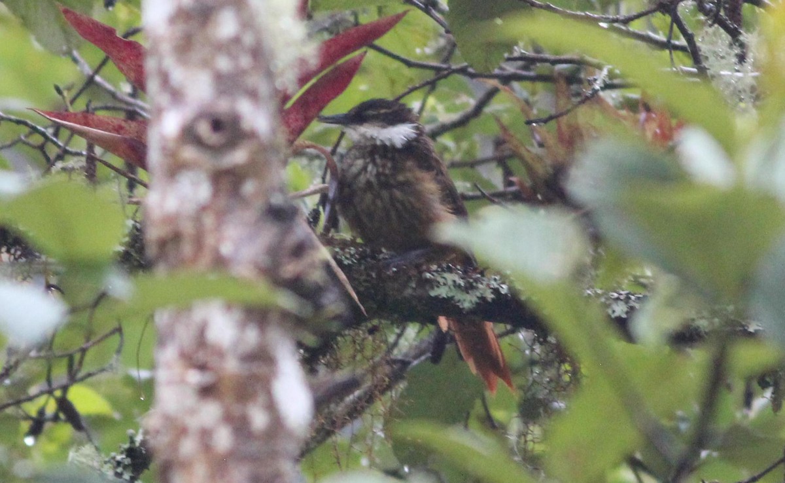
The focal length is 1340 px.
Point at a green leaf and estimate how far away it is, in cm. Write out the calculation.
Position in the image: (629, 66)
Edge pixels: (451, 2), (733, 120)
Apparent span = √((733 - 451)² + (120 - 2)²) = 306 px
Actual span ≈ 12.7 cm
Depth = focal length × actual span / apparent span = 1340 × 12.7 / 306 = 55.6 cm
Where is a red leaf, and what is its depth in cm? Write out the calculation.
Position in the image: (348, 44)
Edge pixels: (297, 79), (407, 10)
Apparent span = √((407 - 297)² + (79 - 10)²) = 130 px
Actual span ≈ 8.2 cm
Depth = focal length × actual span / apparent span = 1340 × 8.2 / 130 = 84.5 cm
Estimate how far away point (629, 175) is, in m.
0.558
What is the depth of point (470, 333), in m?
1.141
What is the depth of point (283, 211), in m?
0.601
